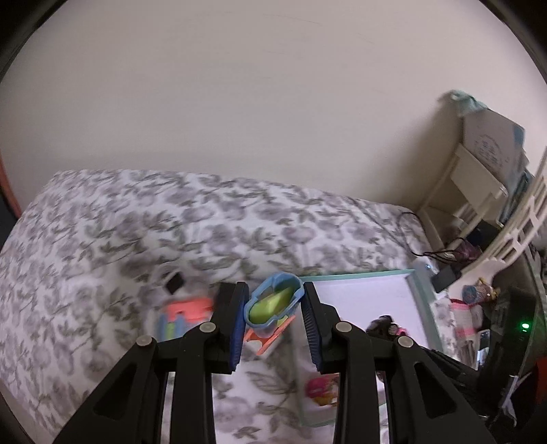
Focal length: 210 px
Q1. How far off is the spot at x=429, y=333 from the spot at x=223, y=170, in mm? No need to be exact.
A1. 613 mm

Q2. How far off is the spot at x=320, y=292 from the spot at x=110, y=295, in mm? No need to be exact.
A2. 362 mm

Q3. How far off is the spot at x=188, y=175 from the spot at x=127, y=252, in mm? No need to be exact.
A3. 253 mm

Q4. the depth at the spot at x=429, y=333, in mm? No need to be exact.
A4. 297 mm

